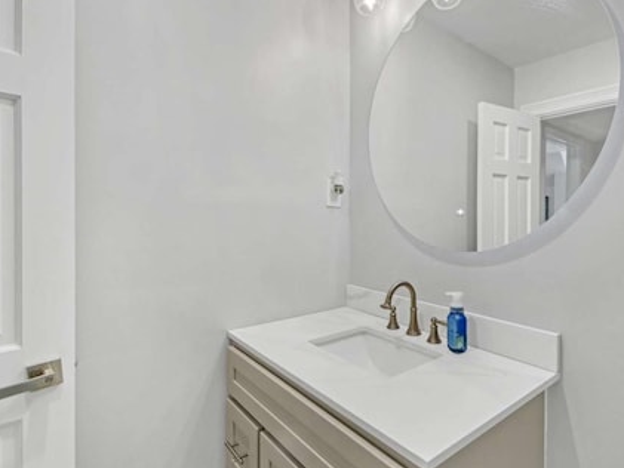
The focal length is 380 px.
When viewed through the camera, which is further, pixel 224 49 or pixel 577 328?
pixel 224 49

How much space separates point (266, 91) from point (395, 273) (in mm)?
899

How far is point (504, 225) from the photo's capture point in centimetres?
111

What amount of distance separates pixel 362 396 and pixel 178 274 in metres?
0.79

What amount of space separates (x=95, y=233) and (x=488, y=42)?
1386 millimetres

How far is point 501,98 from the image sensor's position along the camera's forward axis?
3.64ft

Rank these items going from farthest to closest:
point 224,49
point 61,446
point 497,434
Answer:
point 224,49 → point 61,446 → point 497,434

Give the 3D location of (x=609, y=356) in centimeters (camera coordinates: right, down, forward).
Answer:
(77, 32, 86)

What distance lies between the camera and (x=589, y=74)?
34.8 inches

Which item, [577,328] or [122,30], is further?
[122,30]

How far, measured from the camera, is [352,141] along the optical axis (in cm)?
175

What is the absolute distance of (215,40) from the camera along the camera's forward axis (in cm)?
142

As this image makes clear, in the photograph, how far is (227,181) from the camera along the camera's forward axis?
4.84 ft

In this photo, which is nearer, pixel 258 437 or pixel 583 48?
pixel 583 48

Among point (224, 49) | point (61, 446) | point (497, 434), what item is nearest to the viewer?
point (497, 434)

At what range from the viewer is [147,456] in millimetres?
1393

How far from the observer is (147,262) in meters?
1.35

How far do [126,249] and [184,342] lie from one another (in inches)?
15.0

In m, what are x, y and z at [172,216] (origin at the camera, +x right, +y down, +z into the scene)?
(-0.45, -0.06, 1.38)

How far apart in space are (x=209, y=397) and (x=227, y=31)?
1.35 m

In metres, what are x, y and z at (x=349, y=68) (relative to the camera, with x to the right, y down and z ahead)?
(0.19, -0.78, 1.73)

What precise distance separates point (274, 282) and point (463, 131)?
943mm

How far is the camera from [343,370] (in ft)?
3.52
